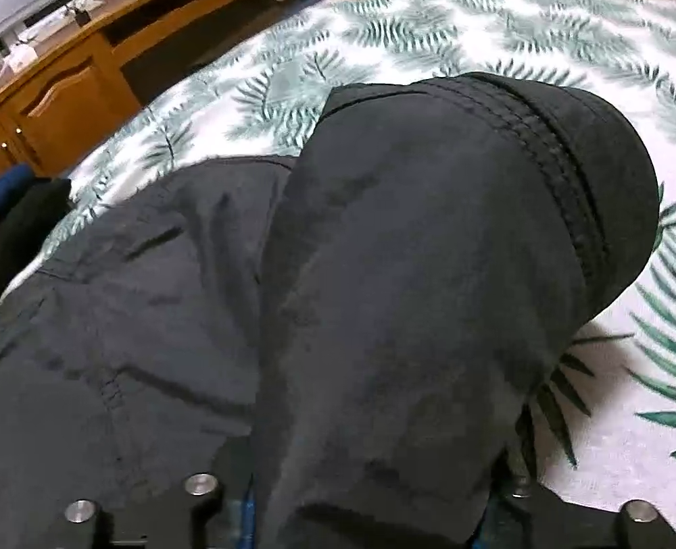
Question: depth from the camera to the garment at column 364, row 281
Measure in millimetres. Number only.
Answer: 81

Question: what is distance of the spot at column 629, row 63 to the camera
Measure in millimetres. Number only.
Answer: 280

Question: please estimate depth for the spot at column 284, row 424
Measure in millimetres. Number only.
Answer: 79

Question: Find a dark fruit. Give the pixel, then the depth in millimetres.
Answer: Not in this picture

